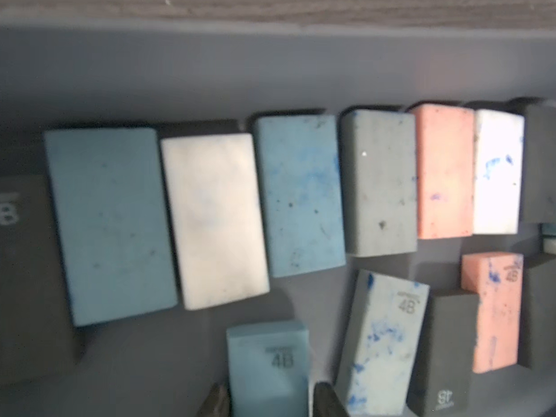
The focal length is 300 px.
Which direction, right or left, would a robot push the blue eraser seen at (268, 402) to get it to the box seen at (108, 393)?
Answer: left
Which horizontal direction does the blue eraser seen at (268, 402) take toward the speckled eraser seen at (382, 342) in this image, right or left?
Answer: right
